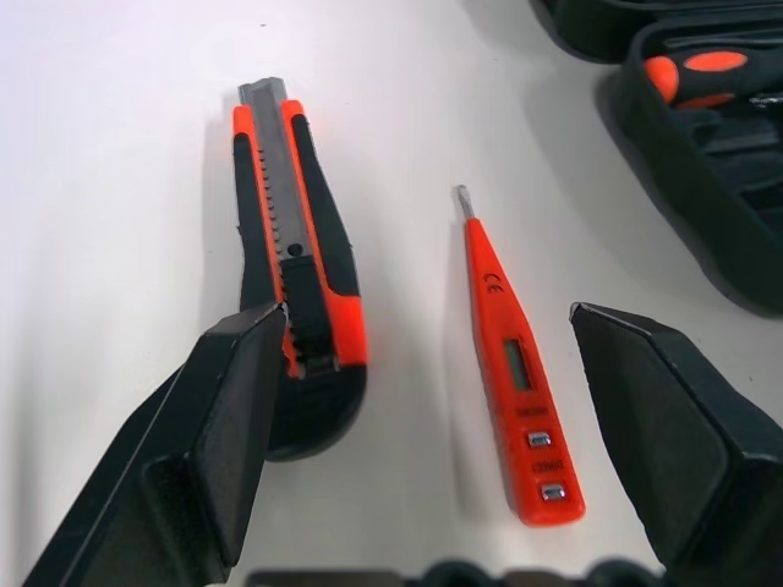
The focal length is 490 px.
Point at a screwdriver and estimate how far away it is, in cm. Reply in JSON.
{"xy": [540, 473], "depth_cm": 13.0}
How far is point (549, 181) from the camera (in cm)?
19.2
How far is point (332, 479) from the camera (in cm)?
13.3
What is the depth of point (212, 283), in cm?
15.8
